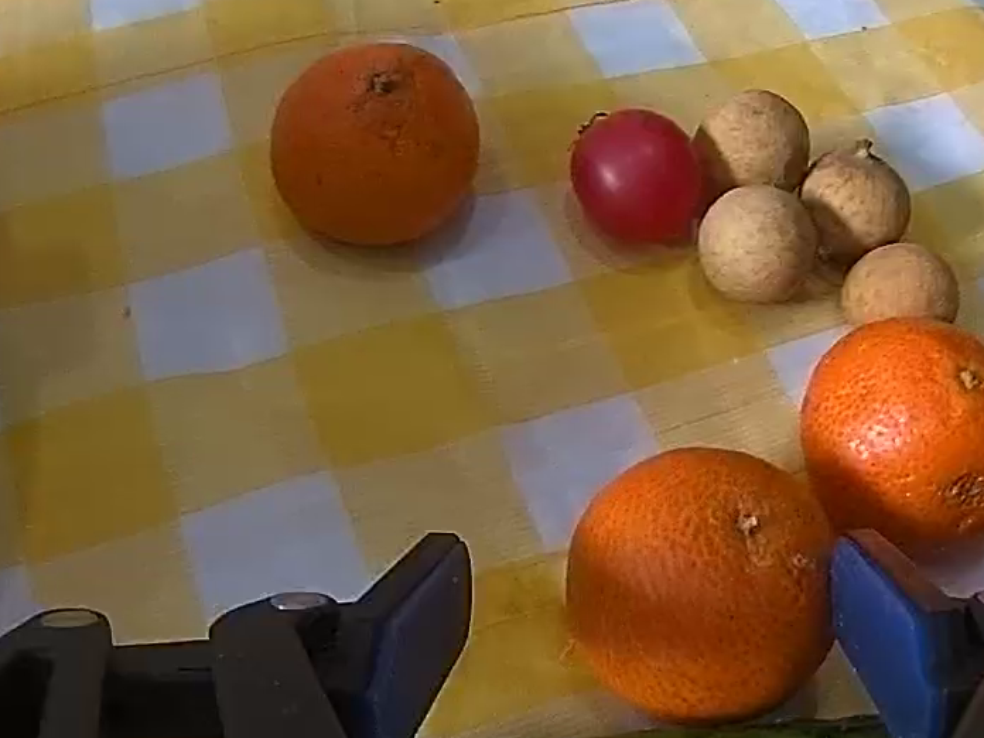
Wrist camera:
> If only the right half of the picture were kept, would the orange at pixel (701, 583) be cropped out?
No.
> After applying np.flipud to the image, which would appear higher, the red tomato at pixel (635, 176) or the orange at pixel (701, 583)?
The orange.
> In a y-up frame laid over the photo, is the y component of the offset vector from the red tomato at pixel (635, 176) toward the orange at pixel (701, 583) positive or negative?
Negative.
